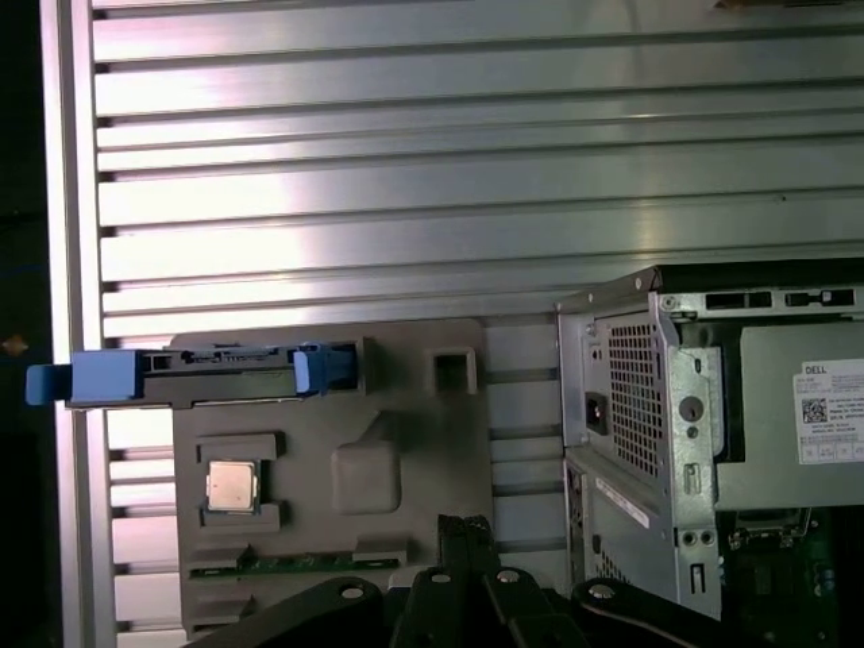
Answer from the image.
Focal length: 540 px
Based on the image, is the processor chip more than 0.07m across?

no

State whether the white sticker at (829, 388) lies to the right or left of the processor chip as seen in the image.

right

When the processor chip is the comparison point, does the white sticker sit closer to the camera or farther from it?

closer

